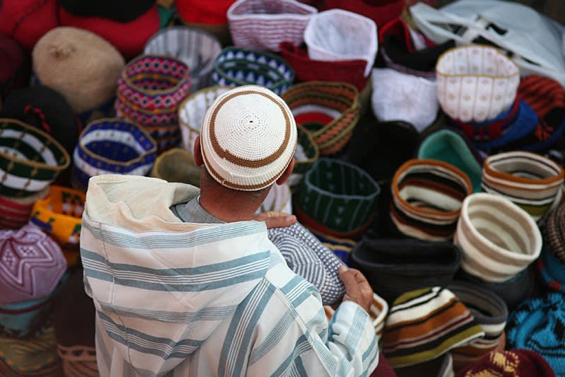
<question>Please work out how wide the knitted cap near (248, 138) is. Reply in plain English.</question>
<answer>The span of the knitted cap near (248, 138) from edge to edge is 18.3 centimeters.</answer>
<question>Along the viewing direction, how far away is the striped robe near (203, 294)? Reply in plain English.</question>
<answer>The z-distance from the camera to the striped robe near (203, 294) is 159.6 centimeters.</answer>
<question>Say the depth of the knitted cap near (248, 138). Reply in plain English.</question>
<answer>Measured from the camera, the knitted cap near (248, 138) is 160.3 centimeters away.</answer>
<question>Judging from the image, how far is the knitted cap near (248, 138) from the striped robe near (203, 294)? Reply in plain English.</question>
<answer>A straight line from the knitted cap near (248, 138) to the striped robe near (203, 294) would be 30.5 centimeters long.</answer>
